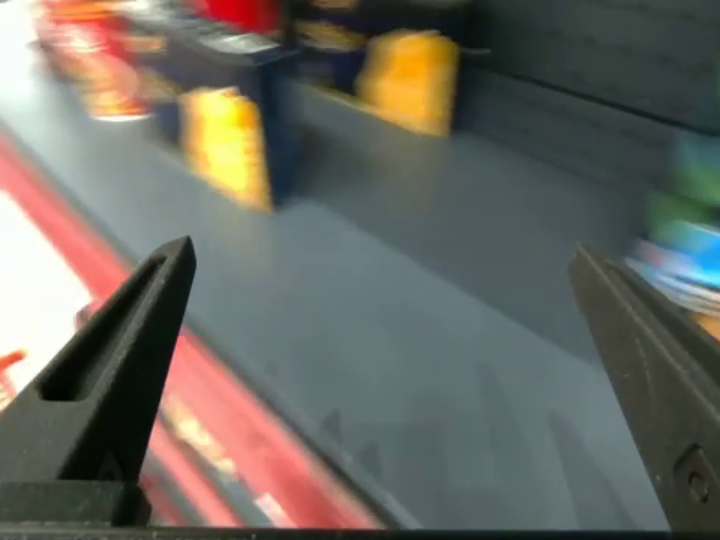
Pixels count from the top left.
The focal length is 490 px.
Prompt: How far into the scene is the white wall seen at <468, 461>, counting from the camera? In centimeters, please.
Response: I don't see any white wall in this image.

Prompt: Give a pixel on the grey metal shelf deck, and its distance along the optical axis in centimeters.
Response: <443, 330>, 26.5 cm

